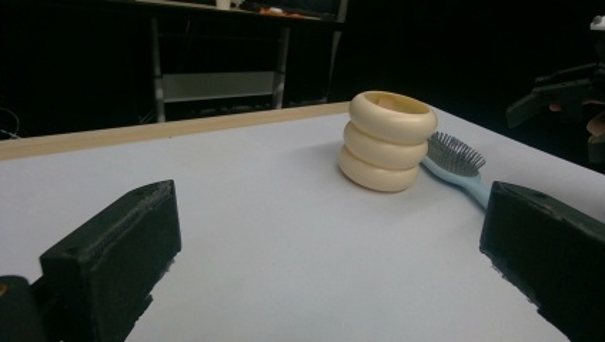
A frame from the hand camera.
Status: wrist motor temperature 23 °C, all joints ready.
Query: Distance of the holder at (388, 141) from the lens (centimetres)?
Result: 33.6 centimetres
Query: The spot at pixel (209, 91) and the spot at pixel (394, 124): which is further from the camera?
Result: the spot at pixel (209, 91)
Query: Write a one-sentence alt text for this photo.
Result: A cream ringed container and a light blue hairbrush sit on a white tabletop, seen between two dark gripper fingers.
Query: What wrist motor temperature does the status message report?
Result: 23 °C
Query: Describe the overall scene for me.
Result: The camera looks across a white table with a pale wooden edge, with a dark gripper finger on each side of the view. A cream container shaped like three stacked rings stands to the right of centre, with a light blue hairbrush behind it. The background is dark, with some furniture behind the table and part of a mechanical device at the upper right.
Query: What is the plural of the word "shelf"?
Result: The plural of "shelf" is "shelves".
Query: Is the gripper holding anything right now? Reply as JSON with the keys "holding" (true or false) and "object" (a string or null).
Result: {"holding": false, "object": null}
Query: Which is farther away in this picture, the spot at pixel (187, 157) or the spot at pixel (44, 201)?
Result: the spot at pixel (187, 157)
